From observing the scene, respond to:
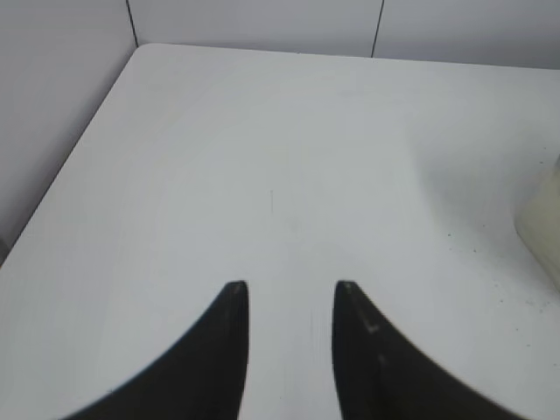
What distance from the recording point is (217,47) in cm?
68.5

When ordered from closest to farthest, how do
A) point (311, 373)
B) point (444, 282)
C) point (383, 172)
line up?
point (311, 373) → point (444, 282) → point (383, 172)

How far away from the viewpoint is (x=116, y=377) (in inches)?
13.29

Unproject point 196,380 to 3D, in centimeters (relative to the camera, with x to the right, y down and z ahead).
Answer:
(-1.4, 3.1, 7.2)

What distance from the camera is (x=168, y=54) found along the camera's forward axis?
2.176 ft

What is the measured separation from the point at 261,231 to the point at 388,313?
0.146 meters

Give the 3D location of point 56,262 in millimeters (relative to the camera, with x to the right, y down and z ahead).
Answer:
(-209, 62, 406)

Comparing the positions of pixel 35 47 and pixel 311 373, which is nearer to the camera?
pixel 311 373

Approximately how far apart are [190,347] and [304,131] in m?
0.485

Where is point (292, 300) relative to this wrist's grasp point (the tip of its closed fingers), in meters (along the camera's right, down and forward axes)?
(0.009, 0.063, 0.268)

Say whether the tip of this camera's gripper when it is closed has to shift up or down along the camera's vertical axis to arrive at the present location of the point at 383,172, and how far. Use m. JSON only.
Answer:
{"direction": "up", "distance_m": 0.058}

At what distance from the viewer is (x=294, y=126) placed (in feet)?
1.831

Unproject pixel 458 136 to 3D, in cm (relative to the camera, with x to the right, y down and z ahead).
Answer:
(23.1, -7.7, 55.9)

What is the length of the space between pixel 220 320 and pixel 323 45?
659 mm

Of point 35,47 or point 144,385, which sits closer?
point 144,385

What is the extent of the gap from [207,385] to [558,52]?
31.74 inches

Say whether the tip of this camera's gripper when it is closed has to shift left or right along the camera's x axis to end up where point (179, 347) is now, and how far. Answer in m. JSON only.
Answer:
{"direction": "left", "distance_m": 0.022}

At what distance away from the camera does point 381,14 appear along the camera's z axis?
0.652m

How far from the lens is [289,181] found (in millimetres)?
491

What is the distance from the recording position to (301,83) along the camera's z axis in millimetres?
627

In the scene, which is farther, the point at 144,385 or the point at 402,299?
the point at 402,299

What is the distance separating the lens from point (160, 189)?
47.4cm

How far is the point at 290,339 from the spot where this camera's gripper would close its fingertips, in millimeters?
260

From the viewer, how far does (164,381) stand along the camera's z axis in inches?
2.83

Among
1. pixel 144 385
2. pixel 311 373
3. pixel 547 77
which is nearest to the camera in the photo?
pixel 144 385

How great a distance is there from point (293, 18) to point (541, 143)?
0.389m

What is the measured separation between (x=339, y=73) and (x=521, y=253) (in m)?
0.355
